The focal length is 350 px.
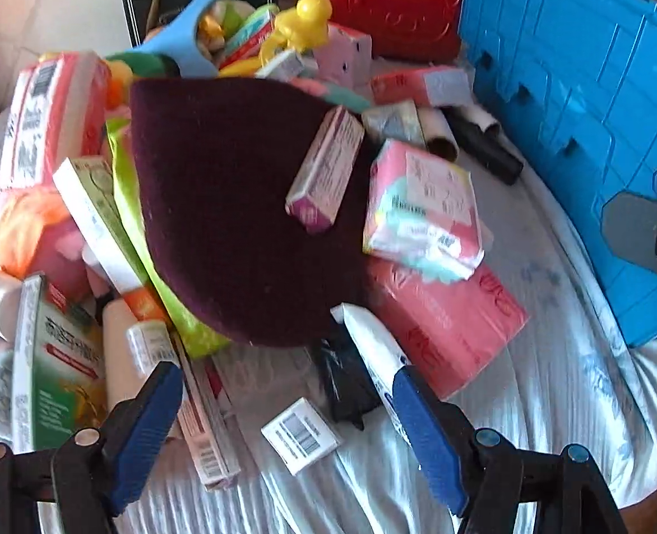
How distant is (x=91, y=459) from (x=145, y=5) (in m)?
0.662

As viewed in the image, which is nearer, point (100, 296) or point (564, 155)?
point (100, 296)

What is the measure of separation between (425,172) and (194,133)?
146 mm

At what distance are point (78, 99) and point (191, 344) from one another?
202 mm

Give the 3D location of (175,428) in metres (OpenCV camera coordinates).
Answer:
(-0.090, 0.098, 0.177)

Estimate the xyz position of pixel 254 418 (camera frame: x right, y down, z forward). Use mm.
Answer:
(-48, 101, 210)

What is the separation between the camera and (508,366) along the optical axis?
0.249 meters

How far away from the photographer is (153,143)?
162 mm

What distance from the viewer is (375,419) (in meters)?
0.218

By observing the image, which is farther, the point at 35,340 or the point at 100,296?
the point at 100,296

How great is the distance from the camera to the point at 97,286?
23.2cm

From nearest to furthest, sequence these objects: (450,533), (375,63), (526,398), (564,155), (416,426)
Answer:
(416,426) < (450,533) < (526,398) < (564,155) < (375,63)

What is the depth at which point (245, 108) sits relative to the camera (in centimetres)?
19.1

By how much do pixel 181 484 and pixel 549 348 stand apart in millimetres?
317

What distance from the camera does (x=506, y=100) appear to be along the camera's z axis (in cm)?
38.2

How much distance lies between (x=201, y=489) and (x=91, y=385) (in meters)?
0.105

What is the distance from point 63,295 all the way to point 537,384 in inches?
14.73

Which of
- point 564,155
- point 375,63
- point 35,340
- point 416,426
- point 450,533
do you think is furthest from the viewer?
point 375,63

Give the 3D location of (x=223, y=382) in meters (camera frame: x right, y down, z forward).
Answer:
(-0.071, 0.080, 0.221)

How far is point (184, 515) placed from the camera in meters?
0.166

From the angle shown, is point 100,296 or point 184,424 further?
point 100,296

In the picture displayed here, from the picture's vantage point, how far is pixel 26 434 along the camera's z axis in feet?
0.365

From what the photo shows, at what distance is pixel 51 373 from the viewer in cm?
14.8
